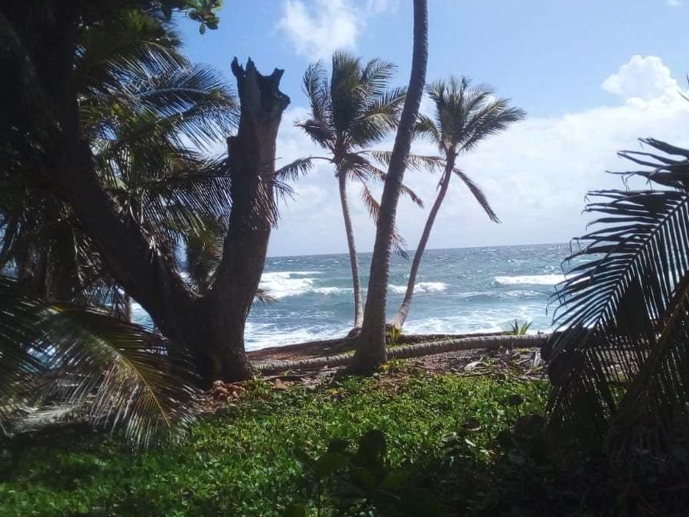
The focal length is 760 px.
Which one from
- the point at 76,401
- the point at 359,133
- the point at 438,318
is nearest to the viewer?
the point at 76,401

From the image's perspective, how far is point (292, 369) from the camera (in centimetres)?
1099

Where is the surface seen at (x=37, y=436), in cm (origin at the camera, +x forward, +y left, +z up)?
(741, 295, -171)

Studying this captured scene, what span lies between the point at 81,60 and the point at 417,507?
753cm

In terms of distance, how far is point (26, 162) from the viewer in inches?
332

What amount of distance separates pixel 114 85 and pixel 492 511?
24.6 feet

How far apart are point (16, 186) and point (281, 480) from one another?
507 centimetres

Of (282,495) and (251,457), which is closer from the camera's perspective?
(282,495)

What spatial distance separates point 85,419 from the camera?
26.1 feet

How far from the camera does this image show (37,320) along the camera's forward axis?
22.0ft

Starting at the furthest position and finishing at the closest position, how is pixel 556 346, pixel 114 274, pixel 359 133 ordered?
pixel 359 133, pixel 114 274, pixel 556 346

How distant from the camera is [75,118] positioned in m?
8.44

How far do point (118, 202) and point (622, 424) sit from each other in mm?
7237

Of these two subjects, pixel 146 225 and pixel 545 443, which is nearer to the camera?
pixel 545 443

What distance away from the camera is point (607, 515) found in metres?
3.86

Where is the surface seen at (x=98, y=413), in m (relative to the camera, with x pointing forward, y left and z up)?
(6.35, 2.03, -1.28)

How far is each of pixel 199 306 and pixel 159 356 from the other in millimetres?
2310

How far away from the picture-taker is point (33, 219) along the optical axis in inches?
359

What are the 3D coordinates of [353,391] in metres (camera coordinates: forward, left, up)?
(8.96, -0.11, -1.56)

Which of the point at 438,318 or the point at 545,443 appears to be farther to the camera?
the point at 438,318

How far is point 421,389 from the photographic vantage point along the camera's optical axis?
8602 mm

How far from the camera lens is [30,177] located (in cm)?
861

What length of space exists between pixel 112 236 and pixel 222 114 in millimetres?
2656
